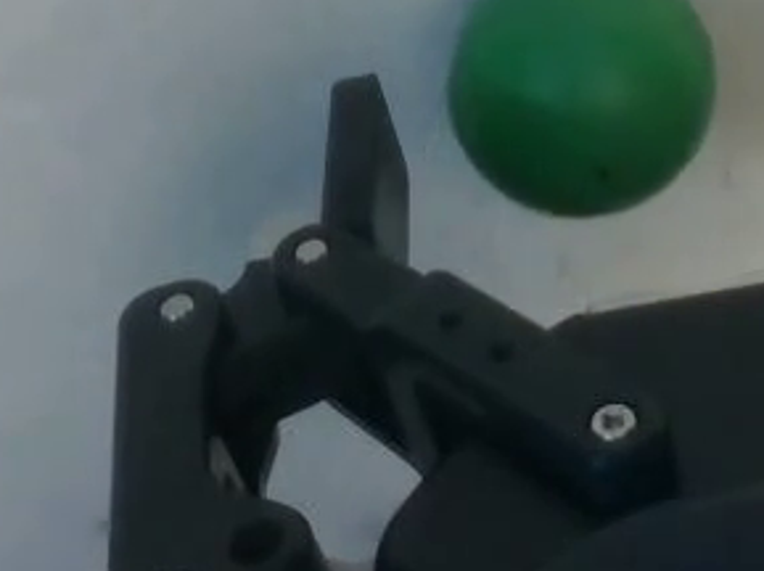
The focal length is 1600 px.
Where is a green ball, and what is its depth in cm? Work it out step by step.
Location: (582, 77)
Endpoints: (456, 50), (710, 114)
Size in pixels = √((710 - 456)² + (114 - 50)²) = 262 px
True size ≈ 4.2 cm
Depth = focal length · true size / size in pixels = 1600 · 4.2 / 262 = 25.6 cm
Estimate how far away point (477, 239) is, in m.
0.311
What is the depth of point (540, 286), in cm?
31.9
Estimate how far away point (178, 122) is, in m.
0.294
